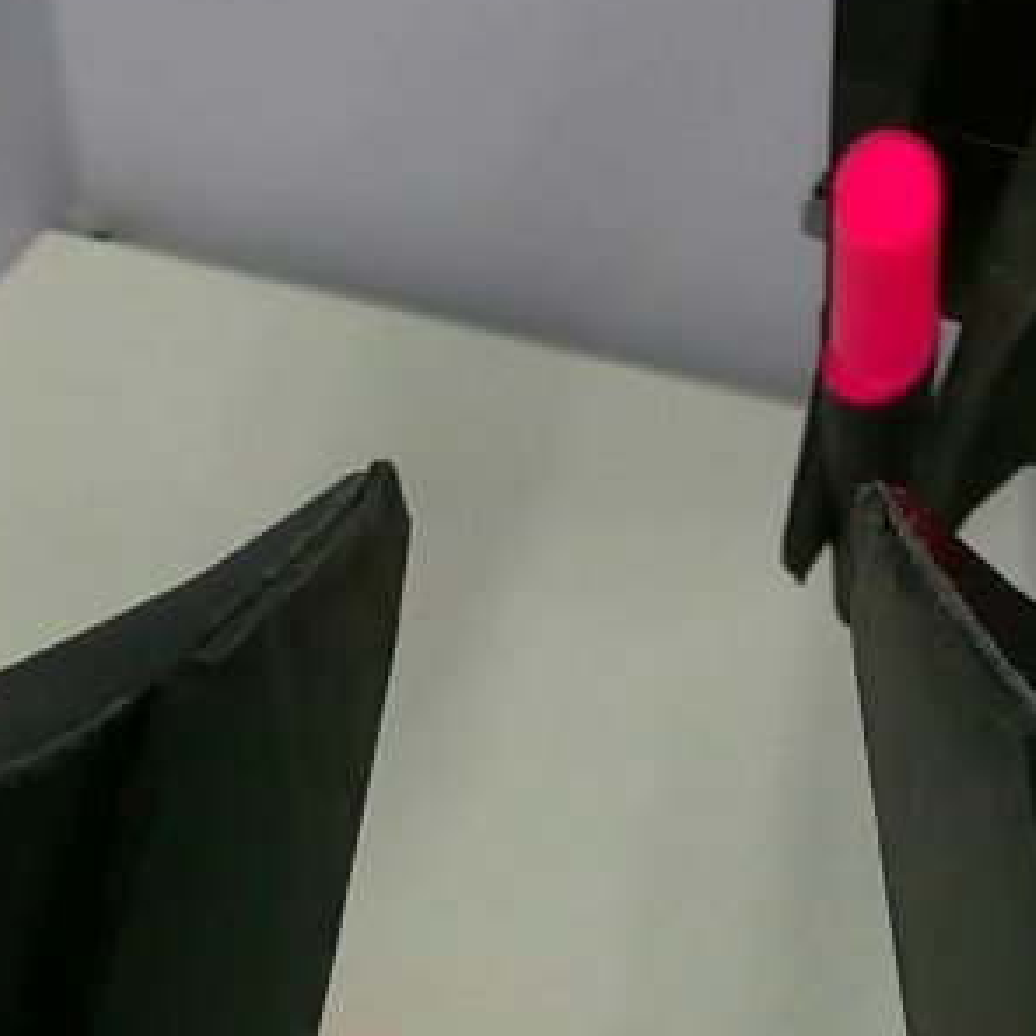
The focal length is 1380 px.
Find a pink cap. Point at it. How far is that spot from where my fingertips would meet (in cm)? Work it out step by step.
Where the fingertips would meet: at (623, 511), depth ~ 14.9 cm
Pink cap: at (887, 183), depth ~ 20.8 cm
Ahead = object depth - fingertip depth = 20.8 - 14.9 = 5.9 cm
Right of the fingertips ~ 3.8 cm
Down from the fingertips ~ -4.3 cm
Straight-line distance = sqrt(ahead**2 + right**2 + down**2) = sqrt(5.9**2 + 3.8**2 + (-4.3)**2) = 8.2 cm
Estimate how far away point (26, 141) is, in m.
0.879
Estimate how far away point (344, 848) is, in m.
0.128
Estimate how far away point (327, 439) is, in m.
0.824
